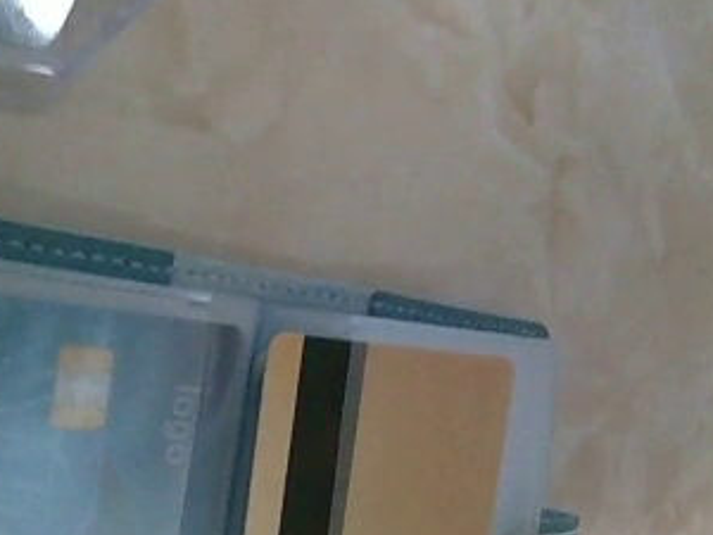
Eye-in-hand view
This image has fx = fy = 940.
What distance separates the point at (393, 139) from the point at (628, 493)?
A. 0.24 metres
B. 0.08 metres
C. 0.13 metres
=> C
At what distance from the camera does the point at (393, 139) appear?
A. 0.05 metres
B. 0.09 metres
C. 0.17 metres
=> C
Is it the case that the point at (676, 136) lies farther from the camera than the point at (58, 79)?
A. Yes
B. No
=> A
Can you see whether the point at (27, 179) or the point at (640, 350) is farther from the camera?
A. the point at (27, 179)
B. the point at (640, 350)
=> B
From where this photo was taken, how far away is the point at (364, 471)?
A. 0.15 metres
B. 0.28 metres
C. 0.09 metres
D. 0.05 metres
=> A
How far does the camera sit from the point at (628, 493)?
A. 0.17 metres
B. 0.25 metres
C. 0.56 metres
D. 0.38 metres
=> B
